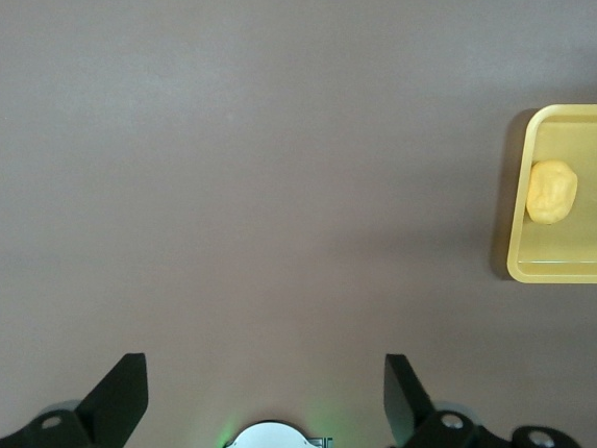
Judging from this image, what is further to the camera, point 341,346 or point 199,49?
point 341,346

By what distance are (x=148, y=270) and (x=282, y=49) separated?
1.311ft

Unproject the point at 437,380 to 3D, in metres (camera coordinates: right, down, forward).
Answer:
(0.237, 0.268, 0.688)

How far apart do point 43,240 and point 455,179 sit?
65.8cm

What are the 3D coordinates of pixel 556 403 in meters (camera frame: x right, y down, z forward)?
(0.444, 0.309, 0.692)

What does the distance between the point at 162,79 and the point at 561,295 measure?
2.296 feet

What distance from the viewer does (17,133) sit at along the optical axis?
0.60 meters

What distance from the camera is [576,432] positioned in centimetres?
70.5

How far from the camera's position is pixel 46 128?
1.975 ft

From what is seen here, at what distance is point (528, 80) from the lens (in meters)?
0.57

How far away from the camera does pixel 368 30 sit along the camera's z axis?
1.836ft

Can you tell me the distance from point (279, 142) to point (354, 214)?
15.7 cm

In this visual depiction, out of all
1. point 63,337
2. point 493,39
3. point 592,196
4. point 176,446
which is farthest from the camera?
point 176,446

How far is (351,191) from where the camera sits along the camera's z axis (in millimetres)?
614

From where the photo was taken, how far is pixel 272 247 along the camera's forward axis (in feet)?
2.09

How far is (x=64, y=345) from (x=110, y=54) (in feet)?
1.61

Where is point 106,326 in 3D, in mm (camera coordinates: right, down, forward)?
(-328, 175, 679)

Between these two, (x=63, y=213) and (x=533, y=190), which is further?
(x=63, y=213)

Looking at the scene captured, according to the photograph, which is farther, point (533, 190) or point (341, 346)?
point (341, 346)

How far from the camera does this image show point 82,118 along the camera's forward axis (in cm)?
59.7

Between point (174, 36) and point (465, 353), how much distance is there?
67.1 cm

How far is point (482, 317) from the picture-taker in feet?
2.16

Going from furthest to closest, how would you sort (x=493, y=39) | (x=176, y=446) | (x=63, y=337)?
(x=176, y=446), (x=63, y=337), (x=493, y=39)
